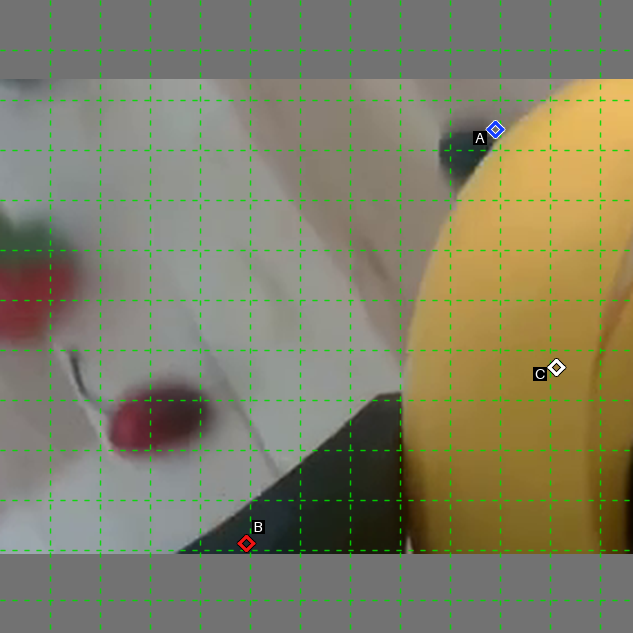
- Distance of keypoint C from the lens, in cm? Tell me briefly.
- Somewhere near 7.3 centimeters.
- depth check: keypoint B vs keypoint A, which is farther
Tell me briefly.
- keypoint A
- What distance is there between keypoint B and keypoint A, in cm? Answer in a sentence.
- They're about 14.2 centimeters apart.
